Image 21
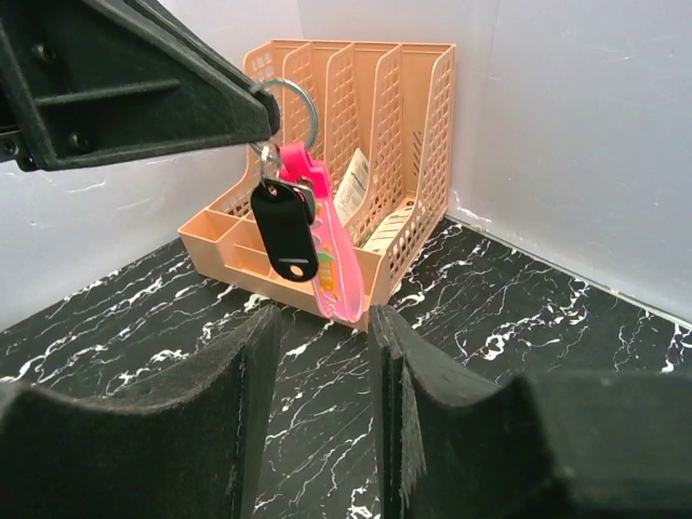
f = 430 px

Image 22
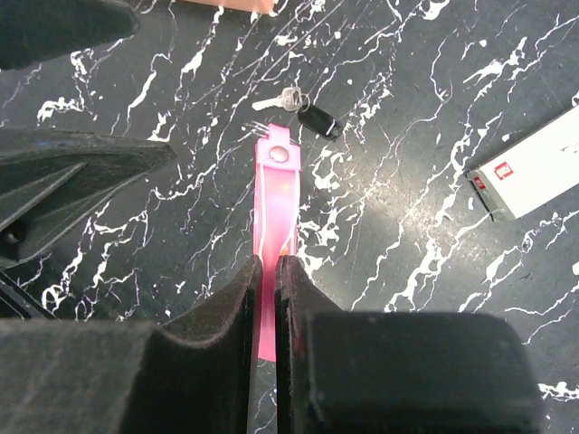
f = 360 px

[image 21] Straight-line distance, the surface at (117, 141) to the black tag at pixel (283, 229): 0.073 meters.
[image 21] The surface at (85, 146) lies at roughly 0.161 meters from the camera.
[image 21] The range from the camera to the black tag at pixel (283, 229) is 0.164 meters.
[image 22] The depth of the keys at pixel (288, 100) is 0.362 meters.
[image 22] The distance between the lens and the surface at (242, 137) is 0.375 meters.
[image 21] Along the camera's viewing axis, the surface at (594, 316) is 0.548 meters out.
